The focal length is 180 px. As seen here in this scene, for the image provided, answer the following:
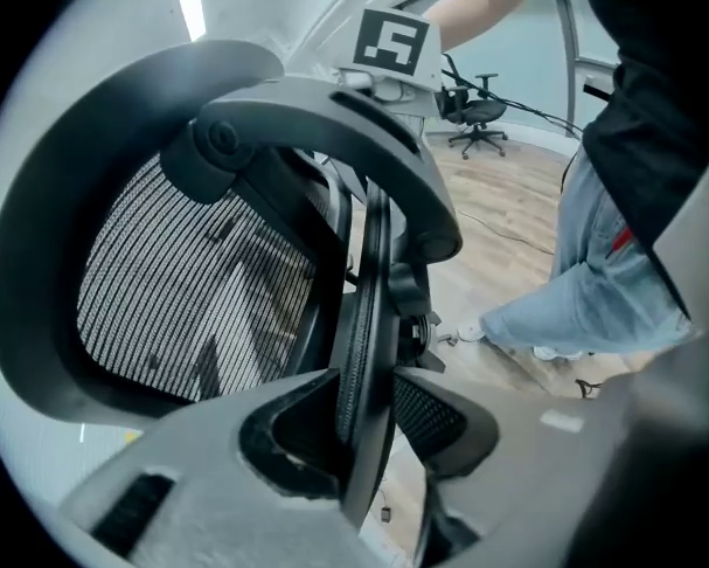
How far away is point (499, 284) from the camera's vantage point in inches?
34.16

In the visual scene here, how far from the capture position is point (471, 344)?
820 millimetres

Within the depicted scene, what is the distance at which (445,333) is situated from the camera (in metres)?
0.915

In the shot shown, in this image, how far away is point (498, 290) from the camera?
85.8cm

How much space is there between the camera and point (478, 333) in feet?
2.695

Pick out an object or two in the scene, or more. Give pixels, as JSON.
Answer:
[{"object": "mesh", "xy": [179, 293]}]
